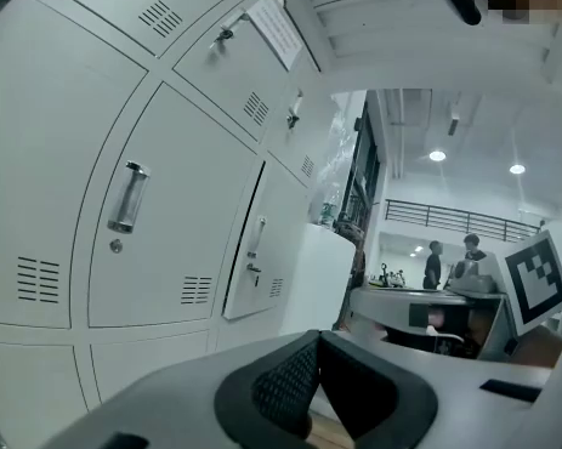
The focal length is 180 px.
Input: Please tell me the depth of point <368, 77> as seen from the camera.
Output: 118.8 centimetres.
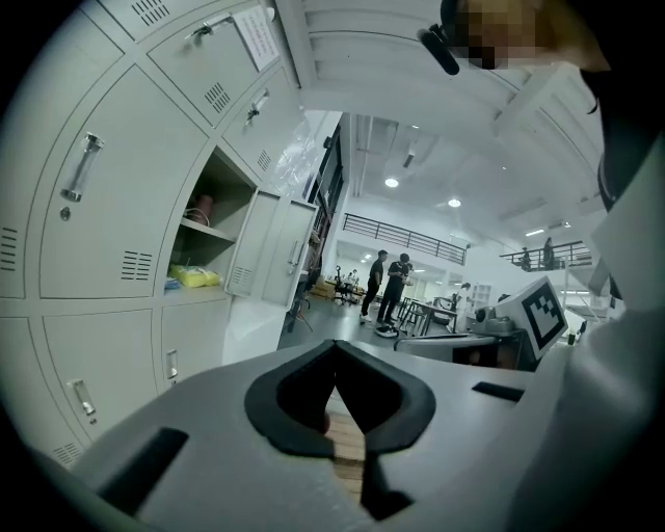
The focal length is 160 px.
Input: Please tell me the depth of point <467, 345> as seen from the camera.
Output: 10.9 centimetres.
